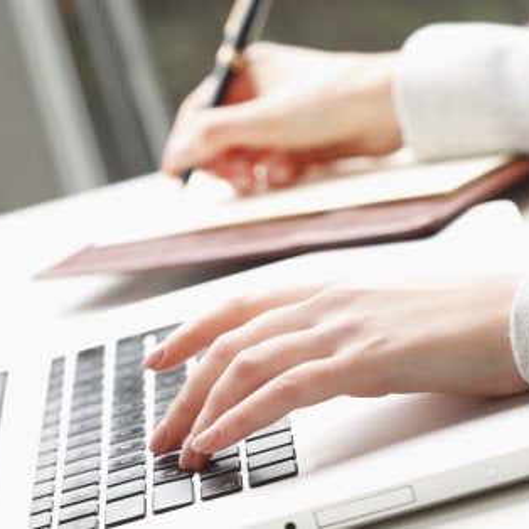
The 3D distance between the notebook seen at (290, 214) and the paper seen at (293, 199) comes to 4 centimeters.
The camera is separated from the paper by 116 centimeters.
